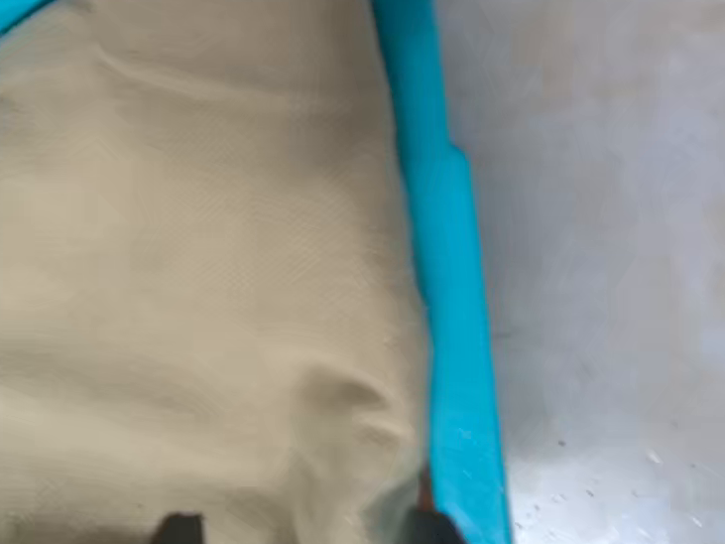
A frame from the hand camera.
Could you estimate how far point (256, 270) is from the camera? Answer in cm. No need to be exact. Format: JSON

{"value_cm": 16}

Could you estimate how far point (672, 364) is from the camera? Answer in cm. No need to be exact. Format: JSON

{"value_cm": 25}

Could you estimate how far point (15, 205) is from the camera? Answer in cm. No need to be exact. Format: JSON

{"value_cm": 17}

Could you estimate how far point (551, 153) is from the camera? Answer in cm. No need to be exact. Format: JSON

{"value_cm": 24}

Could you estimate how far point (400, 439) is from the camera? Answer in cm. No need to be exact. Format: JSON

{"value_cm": 16}

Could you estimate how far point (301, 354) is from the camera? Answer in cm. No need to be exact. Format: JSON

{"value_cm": 16}

